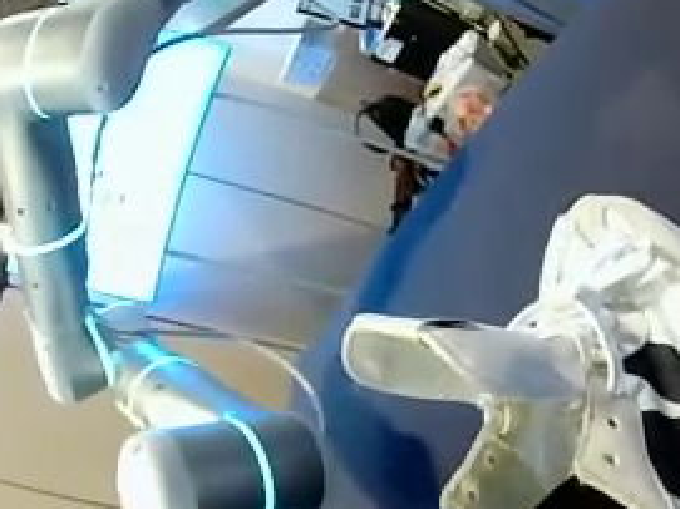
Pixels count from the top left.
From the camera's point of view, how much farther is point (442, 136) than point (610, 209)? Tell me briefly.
By about 7 feet.
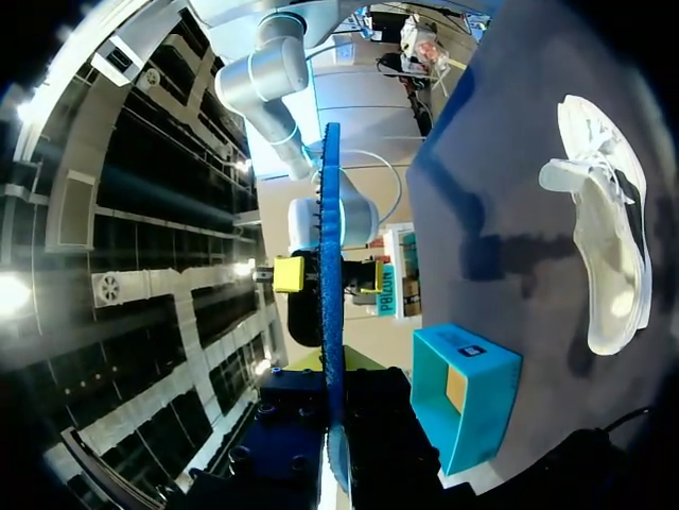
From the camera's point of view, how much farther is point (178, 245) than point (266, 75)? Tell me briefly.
By about 12 feet.
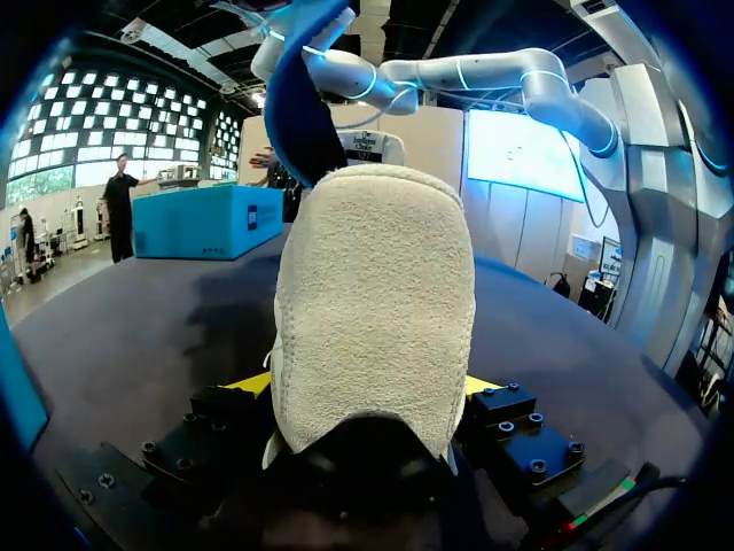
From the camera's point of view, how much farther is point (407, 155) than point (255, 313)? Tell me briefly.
By about 6 feet.
